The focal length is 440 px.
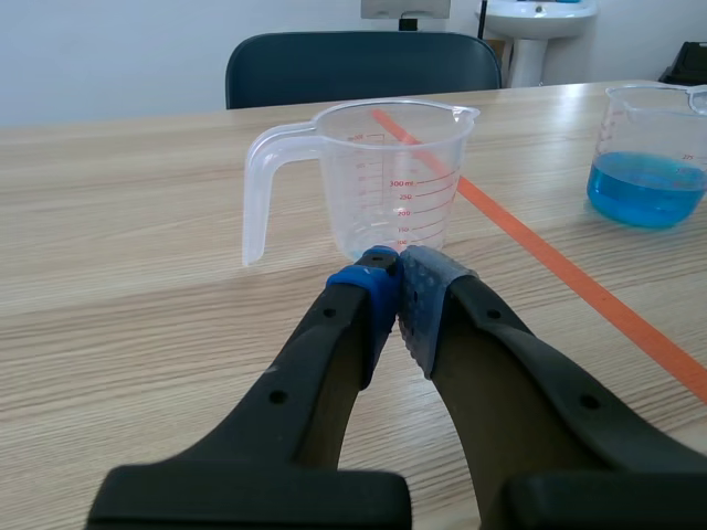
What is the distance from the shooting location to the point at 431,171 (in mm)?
230

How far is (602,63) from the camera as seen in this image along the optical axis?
6.963 feet

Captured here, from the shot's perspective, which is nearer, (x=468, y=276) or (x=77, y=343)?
(x=468, y=276)

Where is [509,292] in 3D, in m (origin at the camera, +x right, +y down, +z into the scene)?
(0.092, 0.012, 0.262)

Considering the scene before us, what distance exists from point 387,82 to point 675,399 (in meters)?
0.61

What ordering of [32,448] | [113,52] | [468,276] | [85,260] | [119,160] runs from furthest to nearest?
1. [113,52]
2. [119,160]
3. [85,260]
4. [32,448]
5. [468,276]

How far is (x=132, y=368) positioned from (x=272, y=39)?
0.58 m

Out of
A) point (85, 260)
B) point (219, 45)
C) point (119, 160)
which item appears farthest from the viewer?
point (219, 45)

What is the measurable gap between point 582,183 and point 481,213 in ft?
0.40

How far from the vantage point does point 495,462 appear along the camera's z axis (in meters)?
0.09

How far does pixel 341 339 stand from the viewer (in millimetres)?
92

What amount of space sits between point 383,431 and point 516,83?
7.571ft

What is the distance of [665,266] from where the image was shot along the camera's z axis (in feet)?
0.94

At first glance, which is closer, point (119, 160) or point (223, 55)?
point (119, 160)

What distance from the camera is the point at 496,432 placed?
0.303 feet

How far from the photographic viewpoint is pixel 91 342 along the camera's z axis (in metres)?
0.23

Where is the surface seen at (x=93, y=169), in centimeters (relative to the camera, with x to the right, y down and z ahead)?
(-25.6, -10.1, 41.8)

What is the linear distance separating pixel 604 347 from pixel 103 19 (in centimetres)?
152.2

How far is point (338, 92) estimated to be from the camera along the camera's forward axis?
667 millimetres

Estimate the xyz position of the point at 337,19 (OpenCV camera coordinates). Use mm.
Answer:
(-67, -862, 1464)

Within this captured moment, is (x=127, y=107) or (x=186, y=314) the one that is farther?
(x=127, y=107)

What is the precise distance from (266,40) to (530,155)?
42.4cm

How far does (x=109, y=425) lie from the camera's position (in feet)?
0.61
